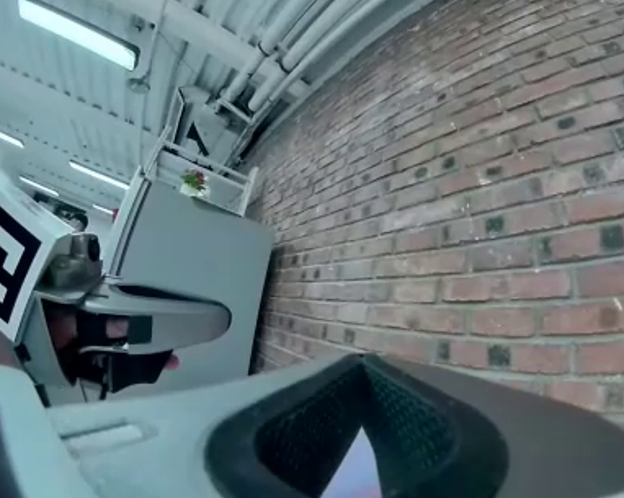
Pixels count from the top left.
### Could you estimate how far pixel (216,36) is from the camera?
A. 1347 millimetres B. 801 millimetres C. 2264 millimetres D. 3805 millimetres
A.

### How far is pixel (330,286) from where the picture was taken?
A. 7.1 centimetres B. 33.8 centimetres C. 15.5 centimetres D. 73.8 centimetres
D.

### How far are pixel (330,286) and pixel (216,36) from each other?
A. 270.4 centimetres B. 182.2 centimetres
B.

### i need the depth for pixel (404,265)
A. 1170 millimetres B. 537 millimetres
B.

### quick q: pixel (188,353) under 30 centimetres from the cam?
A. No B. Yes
A.

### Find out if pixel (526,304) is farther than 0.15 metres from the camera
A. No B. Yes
B.

